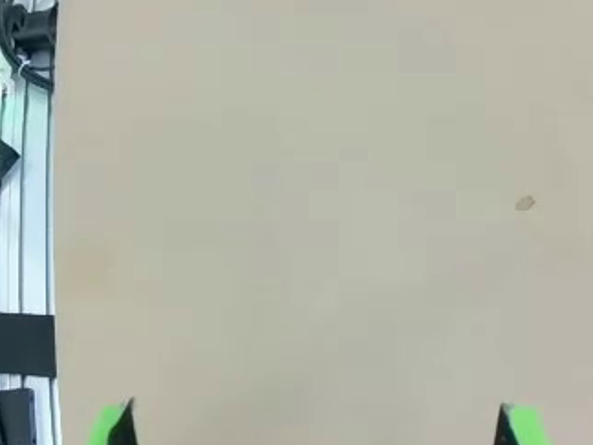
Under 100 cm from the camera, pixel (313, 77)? yes
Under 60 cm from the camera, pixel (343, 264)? yes
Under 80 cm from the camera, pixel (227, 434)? yes
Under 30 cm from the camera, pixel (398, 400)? no
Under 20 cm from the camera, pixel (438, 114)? no
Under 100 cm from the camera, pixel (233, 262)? yes
